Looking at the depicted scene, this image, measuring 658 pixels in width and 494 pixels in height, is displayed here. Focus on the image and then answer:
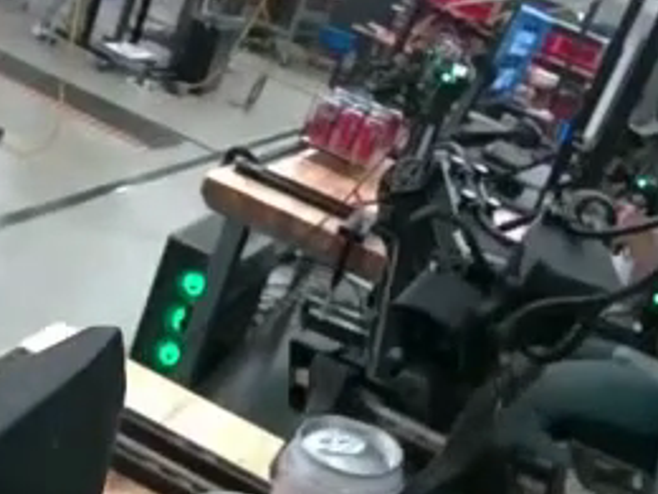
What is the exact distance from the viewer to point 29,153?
3971 mm

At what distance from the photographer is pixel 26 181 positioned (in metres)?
3.666

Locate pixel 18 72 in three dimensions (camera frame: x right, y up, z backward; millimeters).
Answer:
(-1933, 1091, -5085)

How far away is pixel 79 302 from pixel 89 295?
92mm

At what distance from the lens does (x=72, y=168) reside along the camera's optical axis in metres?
4.009

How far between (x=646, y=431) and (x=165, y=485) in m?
1.462

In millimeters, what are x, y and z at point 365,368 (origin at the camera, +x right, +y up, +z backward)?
(22, -73, -495)

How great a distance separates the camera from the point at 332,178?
2.101 m

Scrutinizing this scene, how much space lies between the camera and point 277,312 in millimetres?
2899

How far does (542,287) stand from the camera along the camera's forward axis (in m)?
0.479

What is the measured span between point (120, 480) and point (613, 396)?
1451mm

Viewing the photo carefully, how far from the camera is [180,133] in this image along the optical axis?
201.69 inches

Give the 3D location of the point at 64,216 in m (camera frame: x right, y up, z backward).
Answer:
(-1.107, 0.129, -3.441)

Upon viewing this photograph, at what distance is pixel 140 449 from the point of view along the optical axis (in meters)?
0.829

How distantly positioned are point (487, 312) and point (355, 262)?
1.338 meters

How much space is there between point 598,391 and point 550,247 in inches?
62.12

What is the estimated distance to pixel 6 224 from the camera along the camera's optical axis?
3.191 m
